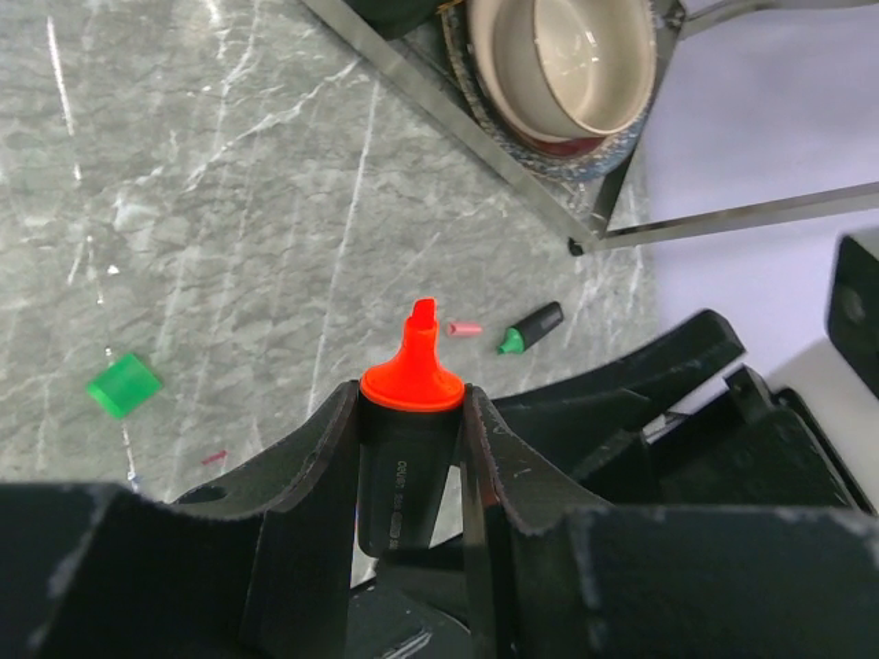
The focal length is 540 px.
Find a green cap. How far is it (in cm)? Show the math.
Pixel: (127, 383)
Edges: (109, 368), (138, 405)
Size in the image = √((138 − 109)² + (405 − 368)²) = 47 px
Actual size ≈ 2.6 cm
Distance = focal length × actual size / size in the image = 540 × 2.6 / 47 = 29.9 cm
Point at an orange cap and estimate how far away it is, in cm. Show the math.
Pixel: (409, 383)
Edges: (360, 380), (435, 354)
Size in the image = √((435 − 360)² + (380 − 354)²) = 79 px
Actual size ≈ 2.1 cm
Distance = focal length × actual size / size in the image = 540 × 2.1 / 79 = 14.4 cm
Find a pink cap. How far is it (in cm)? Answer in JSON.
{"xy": [456, 328], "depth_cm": 46.4}
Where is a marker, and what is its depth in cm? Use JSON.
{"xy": [532, 328], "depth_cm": 51.4}
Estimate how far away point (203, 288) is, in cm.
34.1
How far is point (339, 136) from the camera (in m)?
0.399
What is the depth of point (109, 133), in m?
0.307
